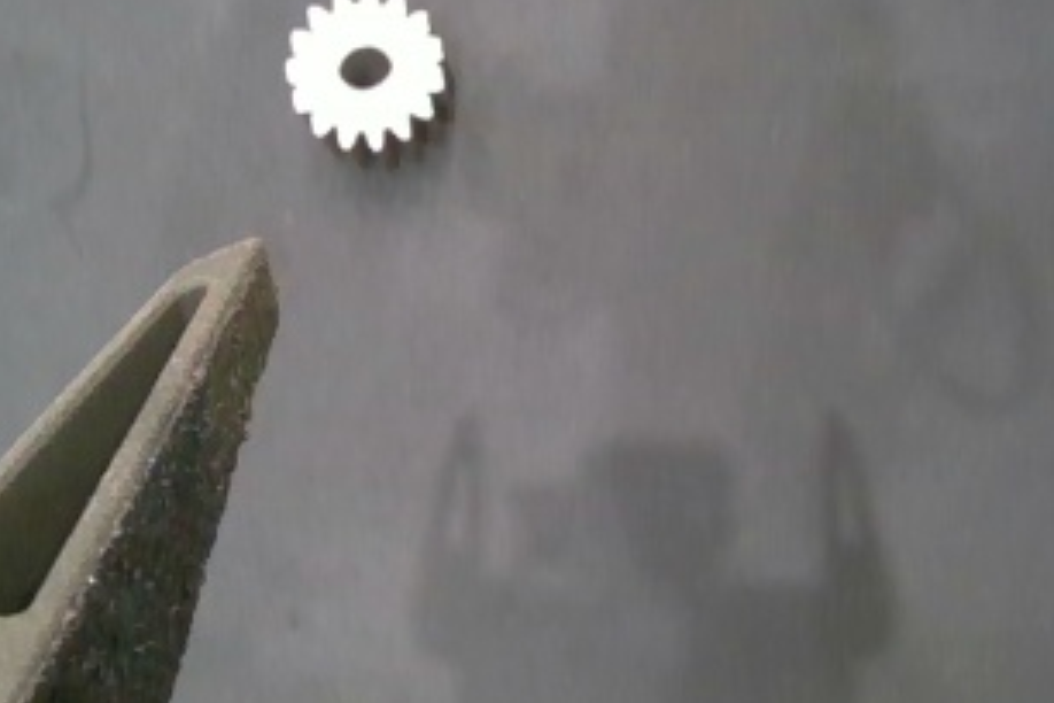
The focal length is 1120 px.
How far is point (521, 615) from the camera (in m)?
0.31
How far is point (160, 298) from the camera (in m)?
0.11
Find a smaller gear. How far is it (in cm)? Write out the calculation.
Position in the image: (363, 70)
Edges: (287, 68), (442, 68)
Apparent size = 442 - 287 = 155 px
Real size ~ 4.1 cm
Depth = focal length * real size / apparent size = 1120 * 4.1 / 155 = 29.6 cm
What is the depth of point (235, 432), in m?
0.12
